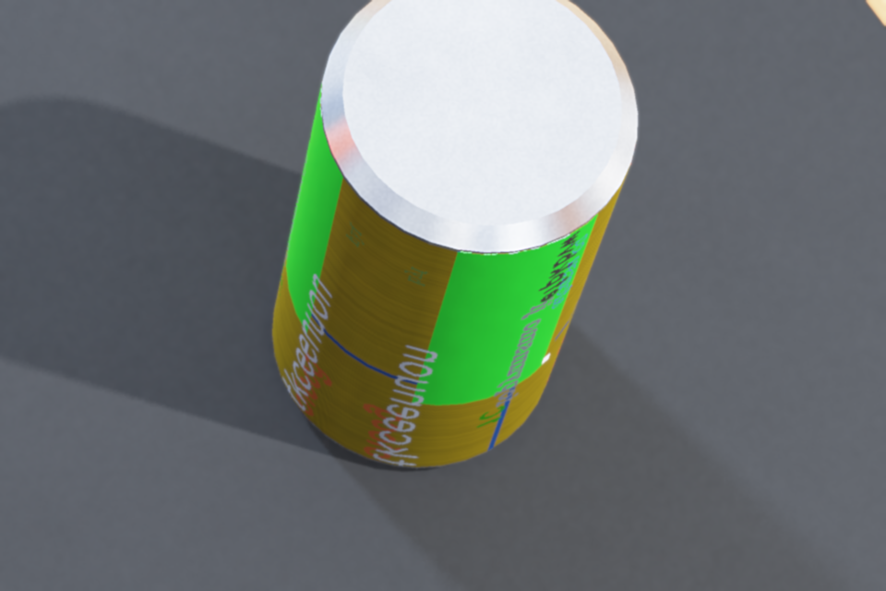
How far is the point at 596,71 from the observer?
0.767 metres

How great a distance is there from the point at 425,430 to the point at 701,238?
0.100m

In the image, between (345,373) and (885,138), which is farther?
(885,138)

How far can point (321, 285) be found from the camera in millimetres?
799

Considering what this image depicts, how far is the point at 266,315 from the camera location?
2.849 feet

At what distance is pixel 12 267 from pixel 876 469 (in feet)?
0.684

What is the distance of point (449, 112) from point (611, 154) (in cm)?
3.4

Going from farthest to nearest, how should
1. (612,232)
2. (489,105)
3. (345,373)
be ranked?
(612,232) > (345,373) > (489,105)

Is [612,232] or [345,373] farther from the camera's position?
[612,232]

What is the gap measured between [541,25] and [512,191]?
4.0 cm

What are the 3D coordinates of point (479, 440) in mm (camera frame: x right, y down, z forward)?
(8, 33, 846)

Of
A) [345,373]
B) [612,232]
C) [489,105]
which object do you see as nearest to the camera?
[489,105]

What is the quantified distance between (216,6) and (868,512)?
0.200 meters

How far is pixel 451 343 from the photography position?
0.790m

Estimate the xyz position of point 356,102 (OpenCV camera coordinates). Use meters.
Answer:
(-0.018, -0.040, 0.756)

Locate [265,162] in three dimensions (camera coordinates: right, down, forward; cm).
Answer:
(-4.3, -3.2, 88.5)

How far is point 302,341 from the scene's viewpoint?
82.8 cm

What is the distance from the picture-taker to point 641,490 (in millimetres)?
862

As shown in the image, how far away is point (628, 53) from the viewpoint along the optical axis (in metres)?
0.912

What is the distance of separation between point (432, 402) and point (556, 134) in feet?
0.280

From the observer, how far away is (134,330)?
2.829 ft

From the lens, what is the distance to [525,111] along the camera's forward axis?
2.496 ft
